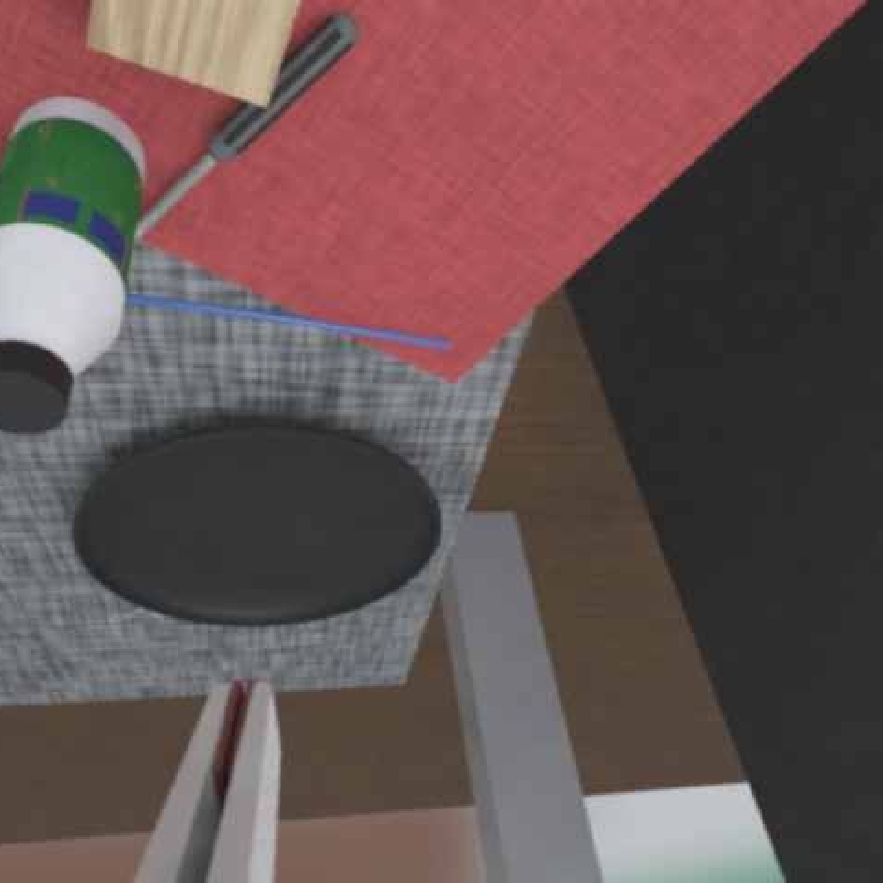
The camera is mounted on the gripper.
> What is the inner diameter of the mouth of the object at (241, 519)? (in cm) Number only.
24
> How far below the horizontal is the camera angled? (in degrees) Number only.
38
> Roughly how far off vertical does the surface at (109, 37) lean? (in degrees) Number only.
90
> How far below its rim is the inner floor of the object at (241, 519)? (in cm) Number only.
2
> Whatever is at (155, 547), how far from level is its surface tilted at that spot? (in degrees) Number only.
0
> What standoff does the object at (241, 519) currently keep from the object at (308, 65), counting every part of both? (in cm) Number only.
12
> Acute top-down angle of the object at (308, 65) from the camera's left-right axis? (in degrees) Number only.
38
